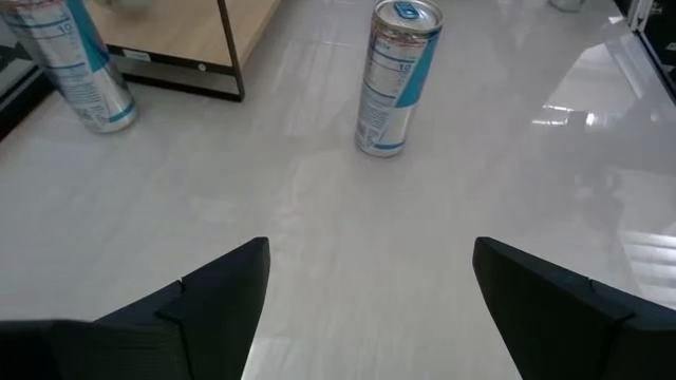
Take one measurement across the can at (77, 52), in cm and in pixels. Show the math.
True span ~ 5.3 cm
Endpoints: (47, 75), (99, 37)
Apparent span = sqrt((99 - 47)**2 + (75 - 37)**2) = 64 px
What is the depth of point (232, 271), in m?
0.079
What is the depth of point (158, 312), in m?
0.060
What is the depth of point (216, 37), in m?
0.364
